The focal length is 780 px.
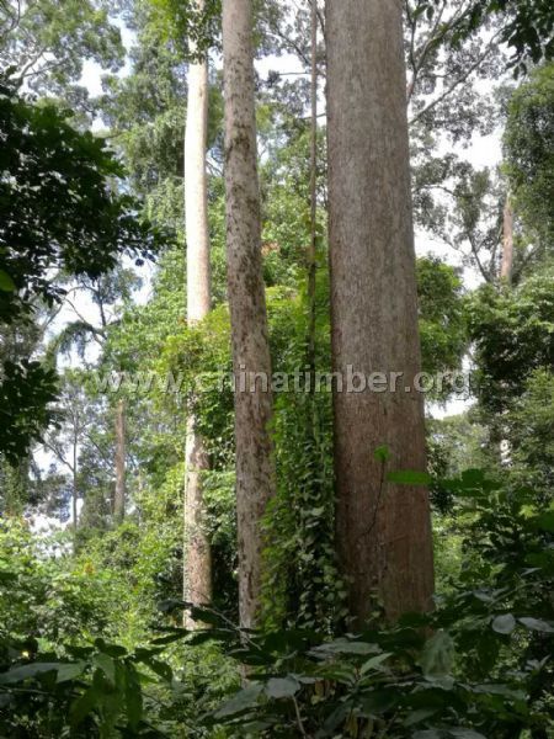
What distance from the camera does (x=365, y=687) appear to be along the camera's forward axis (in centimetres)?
103

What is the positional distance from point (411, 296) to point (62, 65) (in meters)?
16.4

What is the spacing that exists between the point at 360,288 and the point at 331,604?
1184 millimetres

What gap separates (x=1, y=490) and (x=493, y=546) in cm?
2019

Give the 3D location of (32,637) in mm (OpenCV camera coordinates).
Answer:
(-421, 461, 1341)

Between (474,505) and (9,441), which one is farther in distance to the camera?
(9,441)

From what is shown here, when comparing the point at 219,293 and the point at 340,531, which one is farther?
the point at 219,293

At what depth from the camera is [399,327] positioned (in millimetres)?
2898

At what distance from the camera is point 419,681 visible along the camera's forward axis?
90 cm

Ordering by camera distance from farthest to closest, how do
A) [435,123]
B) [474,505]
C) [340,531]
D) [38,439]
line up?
[435,123], [38,439], [340,531], [474,505]

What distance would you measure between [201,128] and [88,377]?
5000 millimetres

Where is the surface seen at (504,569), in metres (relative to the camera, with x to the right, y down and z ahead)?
(0.36, 0.32, 1.25)

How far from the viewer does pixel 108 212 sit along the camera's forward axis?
3.71 metres

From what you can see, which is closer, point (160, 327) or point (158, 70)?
point (160, 327)

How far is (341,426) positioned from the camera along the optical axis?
9.51 ft

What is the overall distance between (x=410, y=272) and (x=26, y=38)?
16599 millimetres

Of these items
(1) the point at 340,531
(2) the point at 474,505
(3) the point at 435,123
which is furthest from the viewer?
(3) the point at 435,123

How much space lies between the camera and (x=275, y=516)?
373 cm

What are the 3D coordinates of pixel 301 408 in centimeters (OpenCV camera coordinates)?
(12, 19, 377)

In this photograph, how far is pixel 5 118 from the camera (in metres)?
3.23

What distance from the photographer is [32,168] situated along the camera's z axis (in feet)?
11.0

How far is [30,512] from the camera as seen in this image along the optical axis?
81.5 feet

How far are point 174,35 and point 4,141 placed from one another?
246 inches
